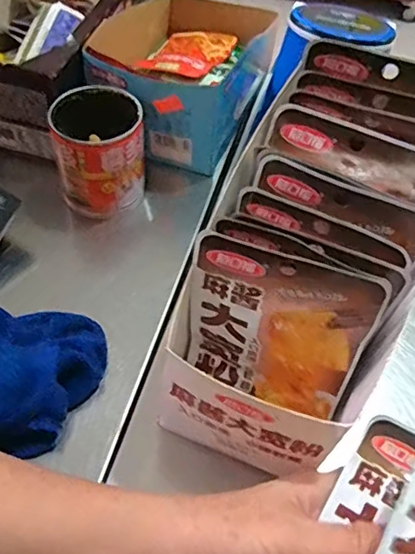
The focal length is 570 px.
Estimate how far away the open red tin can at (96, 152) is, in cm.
41.7
